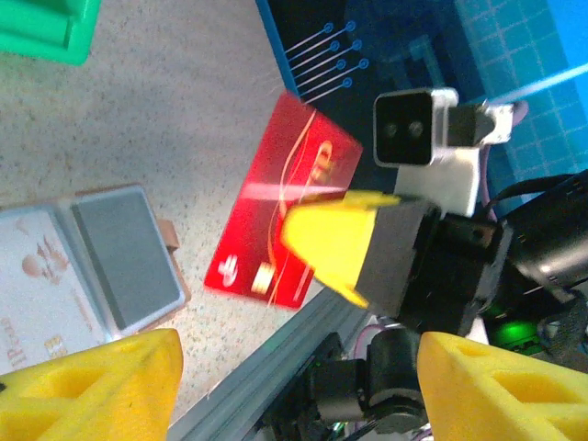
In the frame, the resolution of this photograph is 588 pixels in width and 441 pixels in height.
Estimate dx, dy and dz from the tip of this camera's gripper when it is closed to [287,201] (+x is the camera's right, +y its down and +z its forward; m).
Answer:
(-0.004, -0.042, 0.061)

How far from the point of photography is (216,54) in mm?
455

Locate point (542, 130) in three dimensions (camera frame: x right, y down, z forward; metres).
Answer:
(0.383, -0.139, 0.546)

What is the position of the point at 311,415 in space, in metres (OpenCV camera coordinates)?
(0.019, 0.204, 0.370)

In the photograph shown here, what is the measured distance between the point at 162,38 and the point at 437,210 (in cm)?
33.5

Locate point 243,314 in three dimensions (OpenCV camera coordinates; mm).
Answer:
(-49, 93, 351)

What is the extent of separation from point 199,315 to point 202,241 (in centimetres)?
6.8

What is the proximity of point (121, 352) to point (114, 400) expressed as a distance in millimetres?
16

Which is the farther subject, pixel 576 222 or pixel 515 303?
pixel 515 303

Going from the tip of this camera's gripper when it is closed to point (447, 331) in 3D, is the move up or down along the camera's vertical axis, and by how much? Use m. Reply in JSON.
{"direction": "down", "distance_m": 0.018}

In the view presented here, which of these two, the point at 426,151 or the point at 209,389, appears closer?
the point at 426,151

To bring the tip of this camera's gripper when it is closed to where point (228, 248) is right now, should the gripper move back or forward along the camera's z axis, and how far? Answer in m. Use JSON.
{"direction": "forward", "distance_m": 0.049}

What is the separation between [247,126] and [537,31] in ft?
1.510

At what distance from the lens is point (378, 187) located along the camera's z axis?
663mm

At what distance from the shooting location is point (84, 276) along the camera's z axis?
216mm

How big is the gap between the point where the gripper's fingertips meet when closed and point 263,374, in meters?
0.284

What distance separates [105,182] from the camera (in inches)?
10.25

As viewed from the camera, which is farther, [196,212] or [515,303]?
[196,212]

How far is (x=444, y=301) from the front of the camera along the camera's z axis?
17.3 cm

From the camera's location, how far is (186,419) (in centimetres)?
26.2

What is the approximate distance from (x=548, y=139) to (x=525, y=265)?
436 millimetres

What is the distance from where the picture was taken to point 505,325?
0.256 m

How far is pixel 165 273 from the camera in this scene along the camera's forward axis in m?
0.265

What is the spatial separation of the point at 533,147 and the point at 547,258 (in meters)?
0.432

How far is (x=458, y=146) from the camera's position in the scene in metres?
0.189

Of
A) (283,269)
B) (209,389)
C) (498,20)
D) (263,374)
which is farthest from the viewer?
(498,20)

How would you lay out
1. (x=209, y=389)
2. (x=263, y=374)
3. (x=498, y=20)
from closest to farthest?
(x=209, y=389), (x=263, y=374), (x=498, y=20)
